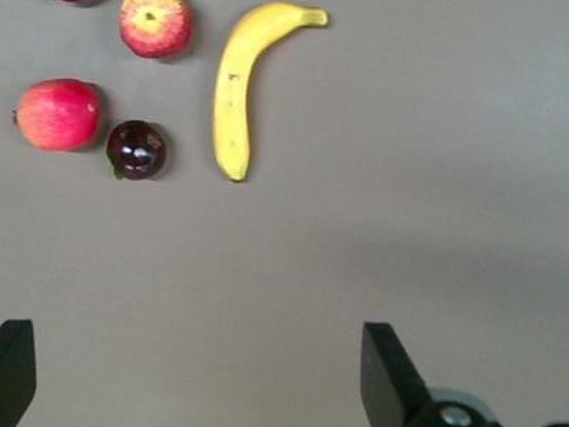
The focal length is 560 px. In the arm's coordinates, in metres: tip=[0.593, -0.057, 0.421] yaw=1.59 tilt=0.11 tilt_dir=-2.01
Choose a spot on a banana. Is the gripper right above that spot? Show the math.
Banana: at (232, 89)
Spot straight below the gripper: (263, 183)
Offset right in the image ≈ -0.026 m
Offset up in the image ≈ 0.098 m
Image right, in the arm's axes = (cos(yaw), sin(yaw)) = (cos(1.59), sin(1.59)) = (-0.019, 1.000)
Image up, in the arm's axes = (-sin(yaw), cos(yaw)) = (-1.000, -0.019)
Move = offset right · image right + offset up · image up = -0.026 · (-0.019, 1.000) + 0.098 · (-1.000, -0.019) = (-0.098, -0.028) m
Target = tip + move = (0.593, -0.057) + (-0.098, -0.028) = (0.495, -0.085) m
Distance to move = √((-0.098)² + (-0.028)²) = 0.102 m
Lined up (within 0.02 m)? 0.102 ≥ 0.02, so no
